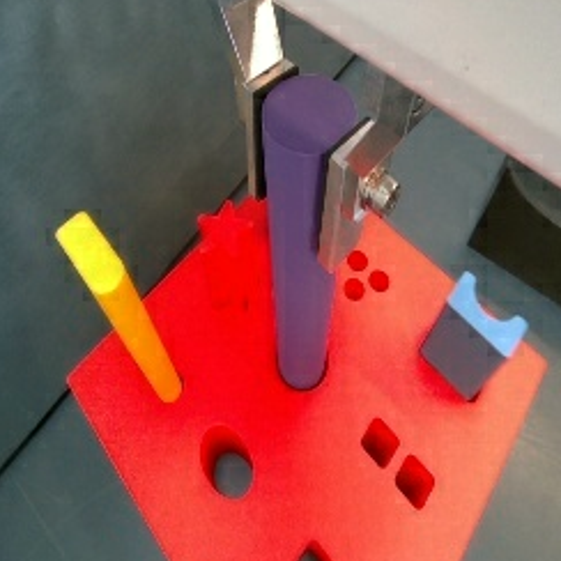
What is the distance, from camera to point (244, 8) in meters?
0.119

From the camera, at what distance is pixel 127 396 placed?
232mm

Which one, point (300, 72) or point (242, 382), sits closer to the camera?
point (242, 382)

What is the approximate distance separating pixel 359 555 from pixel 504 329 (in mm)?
121

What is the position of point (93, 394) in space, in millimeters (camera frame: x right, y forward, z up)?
(-123, 232, -56)

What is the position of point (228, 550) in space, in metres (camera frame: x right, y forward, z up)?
(-0.028, 0.195, -0.111)

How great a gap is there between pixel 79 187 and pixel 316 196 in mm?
235

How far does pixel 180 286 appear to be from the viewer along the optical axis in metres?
0.267

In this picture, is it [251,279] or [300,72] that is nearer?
[251,279]

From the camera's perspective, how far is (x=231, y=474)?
0.252 metres

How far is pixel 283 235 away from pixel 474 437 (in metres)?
0.165

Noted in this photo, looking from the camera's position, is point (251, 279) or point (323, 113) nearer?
point (323, 113)

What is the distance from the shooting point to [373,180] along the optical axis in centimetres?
10.7

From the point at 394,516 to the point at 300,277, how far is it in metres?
0.124

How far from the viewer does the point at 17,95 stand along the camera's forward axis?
25.9 cm

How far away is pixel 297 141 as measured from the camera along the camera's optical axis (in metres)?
0.118

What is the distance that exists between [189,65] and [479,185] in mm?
306

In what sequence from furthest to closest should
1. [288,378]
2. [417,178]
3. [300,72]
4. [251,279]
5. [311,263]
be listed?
1. [300,72]
2. [417,178]
3. [251,279]
4. [288,378]
5. [311,263]

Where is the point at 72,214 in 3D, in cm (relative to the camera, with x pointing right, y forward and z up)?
(-16.4, 28.1, 3.9)

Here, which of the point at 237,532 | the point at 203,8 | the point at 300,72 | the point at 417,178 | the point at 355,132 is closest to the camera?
the point at 355,132

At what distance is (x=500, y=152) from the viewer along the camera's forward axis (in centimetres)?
39.8

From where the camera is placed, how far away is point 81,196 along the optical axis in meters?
0.285

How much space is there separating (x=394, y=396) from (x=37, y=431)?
0.264 meters
